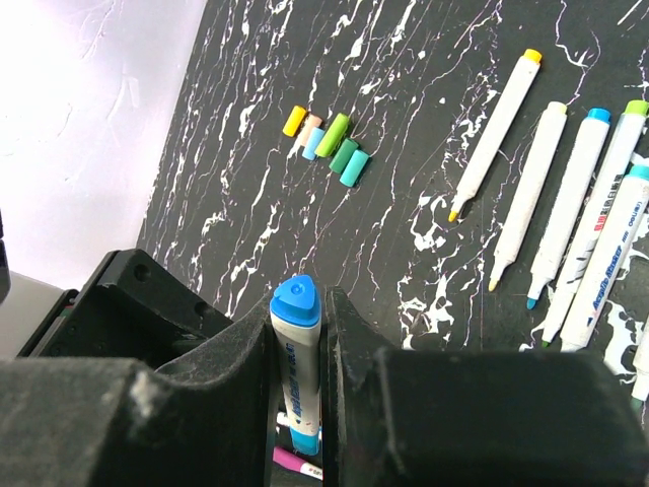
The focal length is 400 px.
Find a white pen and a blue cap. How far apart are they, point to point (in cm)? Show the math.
White pen: at (525, 70), depth ≈ 23.7 cm
Blue cap: at (296, 299), depth ≈ 10.7 cm
Gap across the image ≈ 17.5 cm
Depth gap = 23.7 - 10.7 = 13.0 cm
Distance = sqrt(gap across the image^2 + depth gap^2) = sqrt(17.5^2 + 13.0^2) = 21.8 cm
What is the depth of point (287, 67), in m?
0.444
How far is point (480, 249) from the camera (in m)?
0.251
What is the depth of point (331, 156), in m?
0.369
